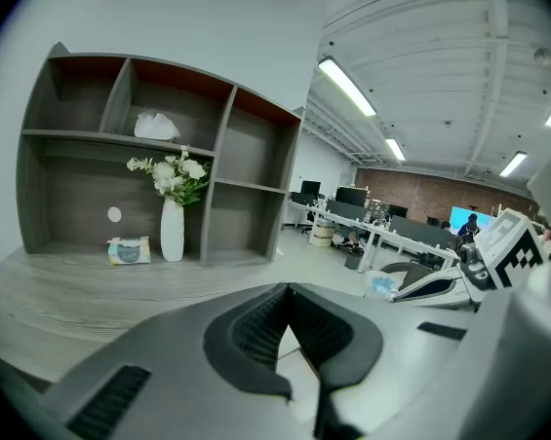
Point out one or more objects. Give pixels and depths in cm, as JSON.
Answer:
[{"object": "packet", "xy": [382, 283], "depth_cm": 15.8}]

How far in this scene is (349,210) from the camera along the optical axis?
2.283m

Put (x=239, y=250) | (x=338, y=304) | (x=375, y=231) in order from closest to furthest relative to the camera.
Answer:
(x=338, y=304)
(x=239, y=250)
(x=375, y=231)

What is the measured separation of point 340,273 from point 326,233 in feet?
3.450

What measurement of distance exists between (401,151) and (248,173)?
4211mm

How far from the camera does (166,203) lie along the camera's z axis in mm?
363

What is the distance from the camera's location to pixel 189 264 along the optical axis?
0.419 meters

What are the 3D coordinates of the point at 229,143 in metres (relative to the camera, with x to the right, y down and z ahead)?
(-0.162, -0.264, 0.466)

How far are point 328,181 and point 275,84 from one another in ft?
14.155

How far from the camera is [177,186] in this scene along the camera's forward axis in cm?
34.0

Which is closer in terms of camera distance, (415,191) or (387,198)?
(415,191)

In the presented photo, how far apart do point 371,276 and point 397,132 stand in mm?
3968

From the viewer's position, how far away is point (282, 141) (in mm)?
535

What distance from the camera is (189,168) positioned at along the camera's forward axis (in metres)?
0.327

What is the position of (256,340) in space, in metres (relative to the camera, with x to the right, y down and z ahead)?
(-0.011, 0.065, 0.067)

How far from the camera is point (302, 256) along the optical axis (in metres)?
2.373

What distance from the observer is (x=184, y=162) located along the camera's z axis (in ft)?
1.082

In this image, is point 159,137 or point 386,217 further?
point 386,217
